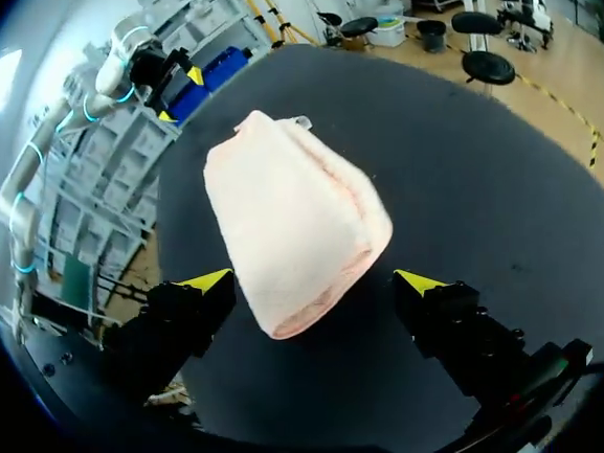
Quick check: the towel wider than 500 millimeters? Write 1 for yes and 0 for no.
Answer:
0
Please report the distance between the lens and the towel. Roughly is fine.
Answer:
239 millimeters
